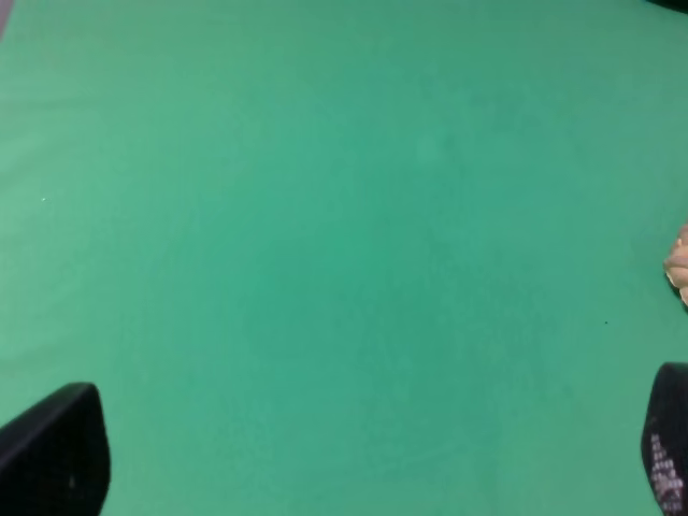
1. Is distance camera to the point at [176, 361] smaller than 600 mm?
yep
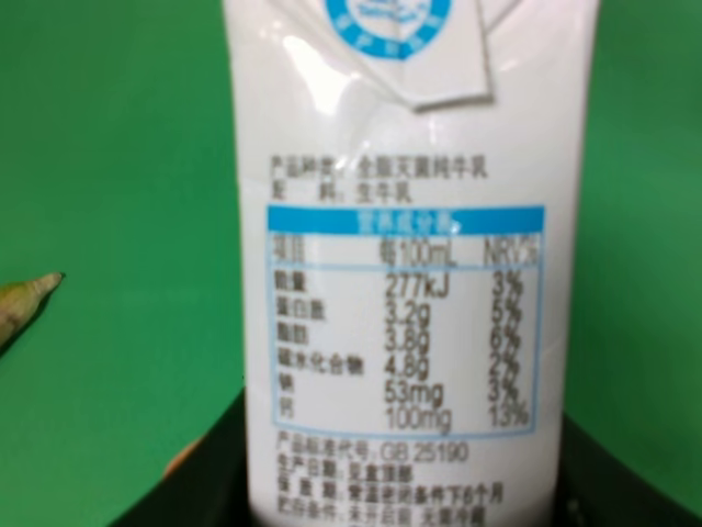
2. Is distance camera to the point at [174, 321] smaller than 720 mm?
yep
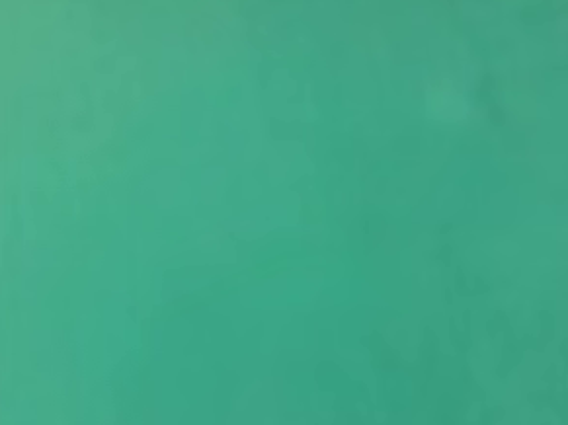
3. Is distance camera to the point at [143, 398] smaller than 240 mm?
nope
